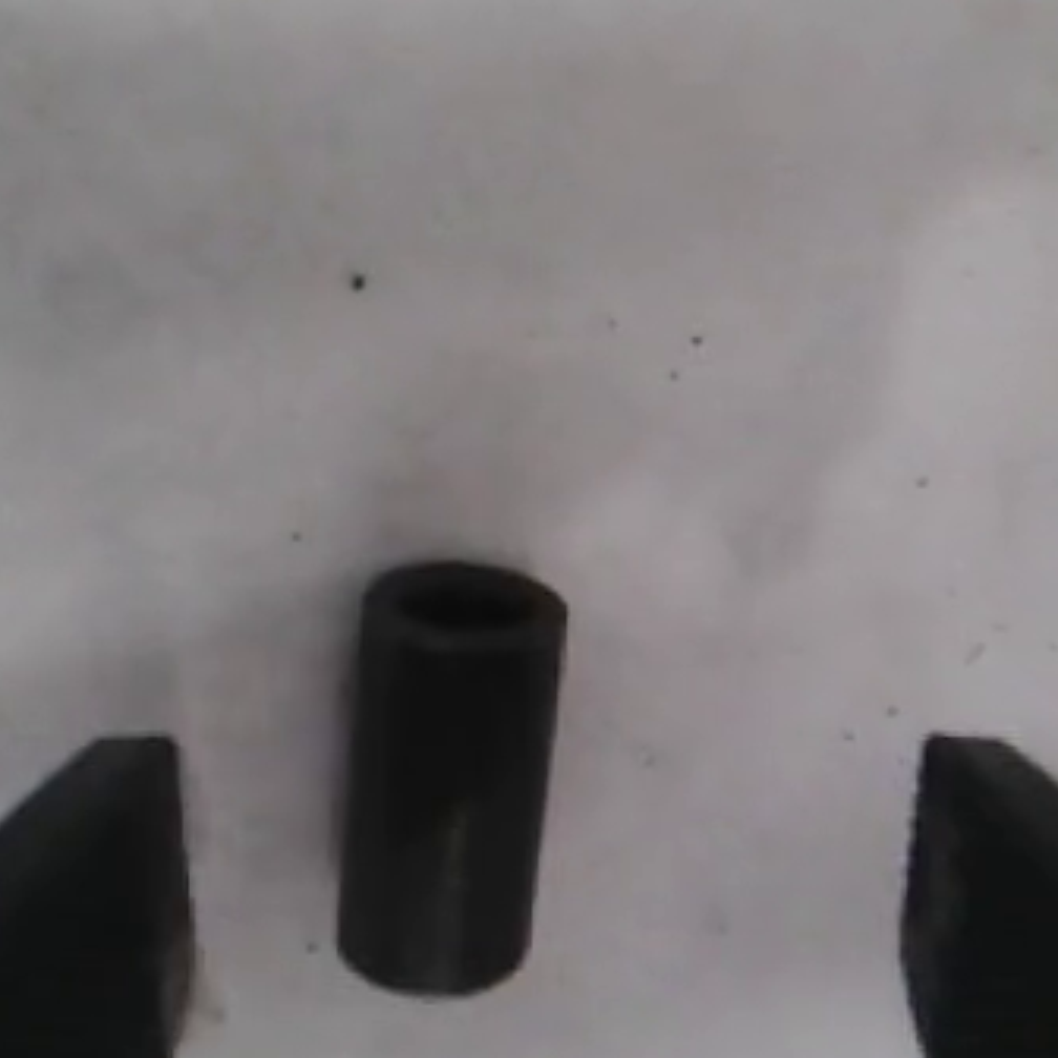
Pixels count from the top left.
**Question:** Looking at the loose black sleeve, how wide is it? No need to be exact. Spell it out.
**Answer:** Two centimetres

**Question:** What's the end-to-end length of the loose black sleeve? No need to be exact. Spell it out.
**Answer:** Four centimetres

